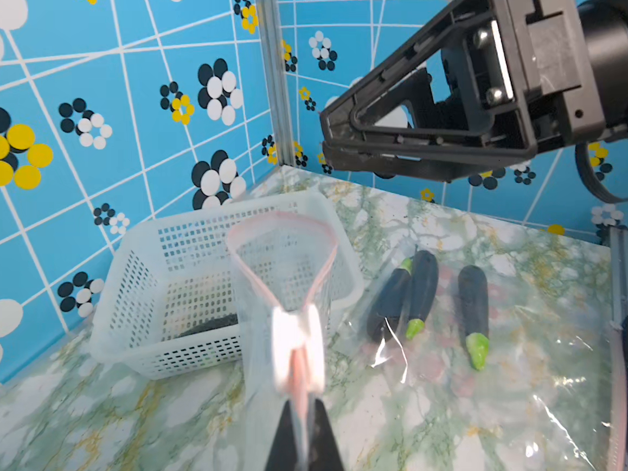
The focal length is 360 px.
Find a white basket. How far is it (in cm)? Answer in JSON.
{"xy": [169, 289], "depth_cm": 64.7}
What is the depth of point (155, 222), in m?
0.631
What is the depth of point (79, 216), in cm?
60.1
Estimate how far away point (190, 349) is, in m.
0.467
